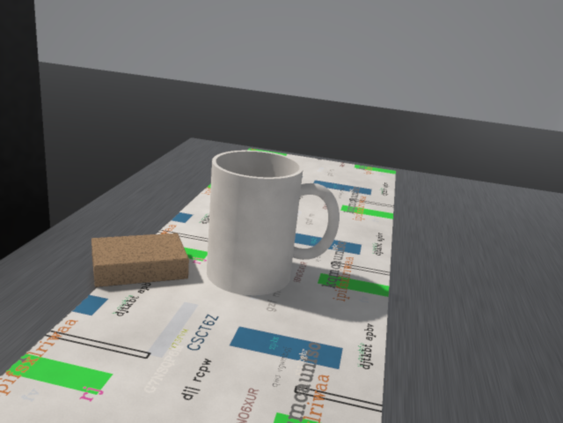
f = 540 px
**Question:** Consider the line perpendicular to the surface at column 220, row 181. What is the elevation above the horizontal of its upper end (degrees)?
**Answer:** About 0 degrees.

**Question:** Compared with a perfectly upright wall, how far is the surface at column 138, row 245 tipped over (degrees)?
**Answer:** About 90 degrees.

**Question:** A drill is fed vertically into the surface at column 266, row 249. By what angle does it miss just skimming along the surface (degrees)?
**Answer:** About 0 degrees.

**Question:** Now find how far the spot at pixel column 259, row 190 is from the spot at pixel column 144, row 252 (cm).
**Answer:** About 12 centimeters.

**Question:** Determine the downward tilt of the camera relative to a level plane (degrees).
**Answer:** About 22 degrees.

